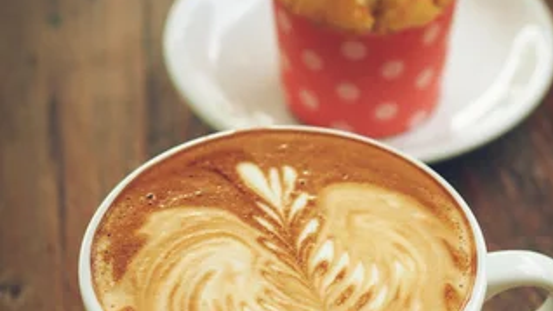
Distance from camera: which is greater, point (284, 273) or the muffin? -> The muffin
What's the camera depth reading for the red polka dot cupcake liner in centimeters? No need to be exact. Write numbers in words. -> Forty-nine centimetres
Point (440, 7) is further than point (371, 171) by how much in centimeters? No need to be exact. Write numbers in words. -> Eight centimetres
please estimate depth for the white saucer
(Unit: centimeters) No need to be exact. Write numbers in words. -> Fifty-three centimetres
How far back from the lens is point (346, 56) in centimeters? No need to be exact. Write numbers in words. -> Forty-eight centimetres
